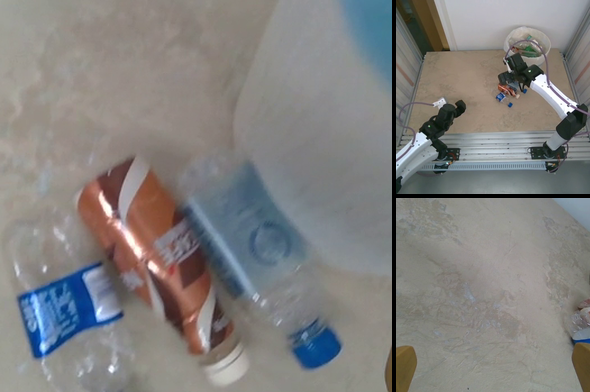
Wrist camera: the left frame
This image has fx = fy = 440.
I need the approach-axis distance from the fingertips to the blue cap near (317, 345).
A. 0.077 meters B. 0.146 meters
B. 0.146 meters
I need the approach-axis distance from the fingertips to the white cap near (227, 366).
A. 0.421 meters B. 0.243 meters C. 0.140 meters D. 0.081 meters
C. 0.140 meters
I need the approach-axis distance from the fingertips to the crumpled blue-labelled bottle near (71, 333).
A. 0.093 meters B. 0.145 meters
B. 0.145 meters
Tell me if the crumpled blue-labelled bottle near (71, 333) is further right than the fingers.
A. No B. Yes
A. No
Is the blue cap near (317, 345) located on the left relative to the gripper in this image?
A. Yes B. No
B. No
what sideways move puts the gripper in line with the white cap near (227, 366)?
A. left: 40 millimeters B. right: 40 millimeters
B. right: 40 millimeters
